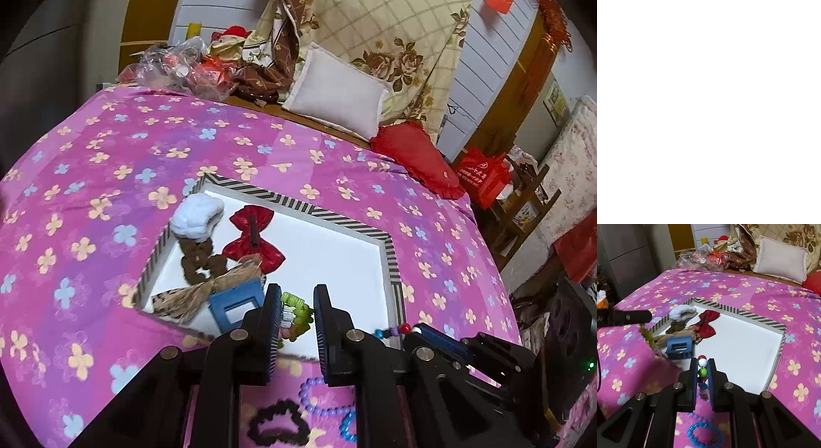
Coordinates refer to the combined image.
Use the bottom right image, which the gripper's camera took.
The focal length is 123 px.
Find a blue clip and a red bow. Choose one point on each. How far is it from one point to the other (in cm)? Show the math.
Blue clip: at (680, 347), depth ≈ 29.5 cm
Red bow: at (706, 324), depth ≈ 34.4 cm
Gap in the image plane ≈ 8.8 cm
Depth gap = 34.4 − 29.5 = 4.9 cm
Straight-line distance = √(gap in the image plane² + depth gap²) = √(8.8² + 4.9²) = 10.1 cm
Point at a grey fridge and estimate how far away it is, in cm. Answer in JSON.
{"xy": [626, 251], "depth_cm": 94.0}
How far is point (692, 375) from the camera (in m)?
0.088
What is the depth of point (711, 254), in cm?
87.3
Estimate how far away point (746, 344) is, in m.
0.285
